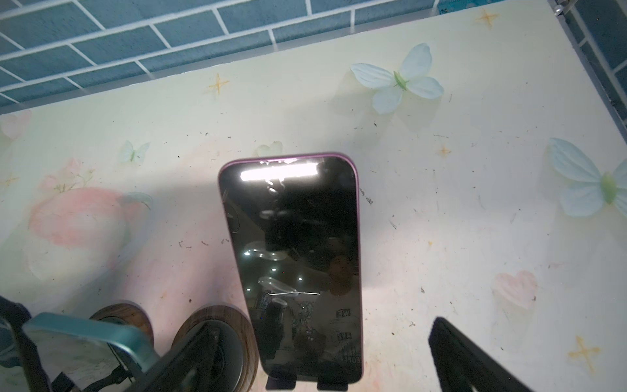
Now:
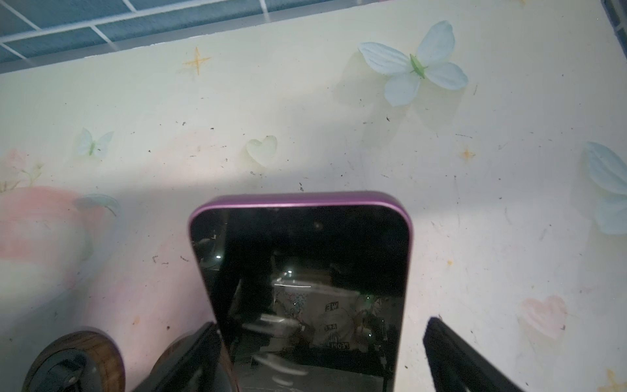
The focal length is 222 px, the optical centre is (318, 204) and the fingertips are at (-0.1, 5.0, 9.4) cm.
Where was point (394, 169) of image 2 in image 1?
[381, 165]
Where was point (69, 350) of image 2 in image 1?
[110, 317]
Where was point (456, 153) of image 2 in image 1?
[434, 151]
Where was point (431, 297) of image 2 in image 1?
[414, 273]
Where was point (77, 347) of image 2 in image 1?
[116, 315]
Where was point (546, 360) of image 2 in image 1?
[519, 328]
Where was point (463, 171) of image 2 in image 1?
[441, 165]
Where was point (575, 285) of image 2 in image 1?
[544, 261]
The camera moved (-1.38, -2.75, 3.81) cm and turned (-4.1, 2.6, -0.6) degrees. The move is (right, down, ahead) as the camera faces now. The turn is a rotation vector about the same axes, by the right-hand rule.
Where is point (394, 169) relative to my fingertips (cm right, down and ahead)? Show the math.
Same point in image 1: (381, 165)
Lens distortion: small
With the camera's turn undone = (381, 165) rotated by (4.1, -2.6, 0.6) degrees = (372, 150)
Parallax in x = 372 − 394 = -22 px
Pixels from centre = 372 − 318 = 54 px
Depth = (focal length × move right − pixels from centre × move ahead) ÷ parallax = (222 × (-1.38) − 54 × 3.81) ÷ (-22) = (-306.36 − 205.74) ÷ (-22) = -512.1 ÷ (-22) = 23.3 cm
Right of the camera ≈ 7.9 cm
Down from the camera ≈ -3.5 cm
Offset = (right, down, depth) − fingertips = (7.9, -3.5, 23.3) − (-0.1, 5.0, 9.4) = (8.0, -8.5, 13.9) cm
Between the fingers? no
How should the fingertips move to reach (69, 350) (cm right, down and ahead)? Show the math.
Same point in image 1: (110, 317)
Lens distortion: small
With the camera's turn undone = (110, 317) rotated by (4.1, -2.6, 0.6) degrees = (97, 300)
Parallax in y = 300 − 350 = -50 px
Pixels from centre = 300 − 204 = 96 px
Depth = (focal length × move down − pixels from centre × move ahead) ÷ parallax = (222 × (-2.75) − 96 × 3.81) ÷ (-50) = (-610.5 − 365.76) ÷ (-50) = -976.26 ÷ (-50) = 19.5 cm
Right of the camera ≈ -22.1 cm
Down from the camera ≈ 12.0 cm
Offset = (right, down, depth) − fingertips = (-22.1, 12.0, 19.5) − (-0.1, 5.0, 9.4) = (-22.0, 7.0, 10.1) cm
Between the fingers? no
